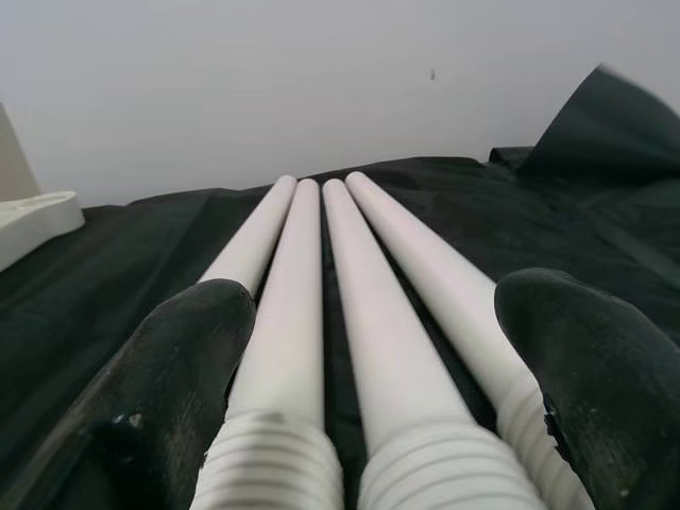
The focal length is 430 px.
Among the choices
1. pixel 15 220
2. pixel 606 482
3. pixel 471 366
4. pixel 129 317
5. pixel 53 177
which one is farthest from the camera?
pixel 53 177

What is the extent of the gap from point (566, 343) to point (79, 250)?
0.408 meters

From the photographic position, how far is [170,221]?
41.6 cm

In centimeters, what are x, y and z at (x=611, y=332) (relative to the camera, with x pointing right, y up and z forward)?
(4.2, -1.3, 6.7)

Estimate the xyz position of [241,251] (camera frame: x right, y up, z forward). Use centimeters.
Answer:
(-6.2, -0.1, 26.9)

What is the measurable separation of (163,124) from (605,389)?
1.877 feet

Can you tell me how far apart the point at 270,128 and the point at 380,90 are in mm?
148

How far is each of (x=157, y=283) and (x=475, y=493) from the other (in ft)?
0.897

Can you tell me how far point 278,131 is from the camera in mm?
551

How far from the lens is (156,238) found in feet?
1.249

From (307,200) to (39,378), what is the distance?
23.4cm

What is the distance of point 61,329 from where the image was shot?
0.264 metres

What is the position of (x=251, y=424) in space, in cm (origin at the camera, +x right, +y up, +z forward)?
(-2.7, -5.2, 12.7)

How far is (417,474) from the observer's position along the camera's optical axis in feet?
0.357

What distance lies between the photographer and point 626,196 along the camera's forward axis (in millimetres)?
410

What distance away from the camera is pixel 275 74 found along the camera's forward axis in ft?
1.733

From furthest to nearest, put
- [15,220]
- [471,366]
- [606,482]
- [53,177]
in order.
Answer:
[53,177], [15,220], [471,366], [606,482]

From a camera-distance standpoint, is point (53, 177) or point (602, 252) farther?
point (53, 177)

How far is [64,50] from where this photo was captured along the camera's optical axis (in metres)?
0.505

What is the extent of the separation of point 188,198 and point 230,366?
0.434 meters

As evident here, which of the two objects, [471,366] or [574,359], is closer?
[574,359]

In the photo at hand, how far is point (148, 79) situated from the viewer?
52.1 centimetres

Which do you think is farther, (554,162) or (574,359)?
(554,162)
